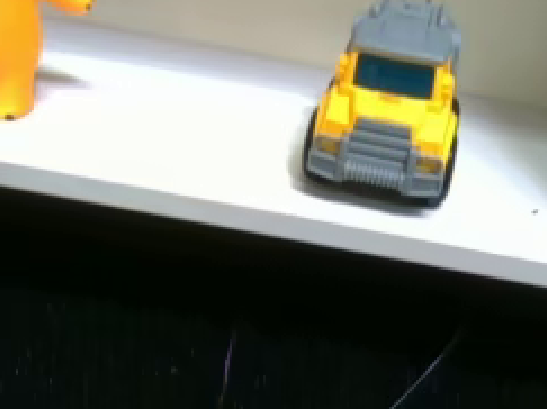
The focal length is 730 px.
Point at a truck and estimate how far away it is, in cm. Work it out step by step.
Location: (388, 97)
Endpoints: (331, 82), (459, 110)
Apparent size = sqrt((459 - 331)^2 + (110 - 82)^2) = 131 px
Real size: about 5.2 cm
Depth = focal length * real size / apparent size = 730 * 5.2 / 131 = 29.0 cm
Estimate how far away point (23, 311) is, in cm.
37.4
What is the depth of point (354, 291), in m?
0.44
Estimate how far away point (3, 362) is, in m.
0.34
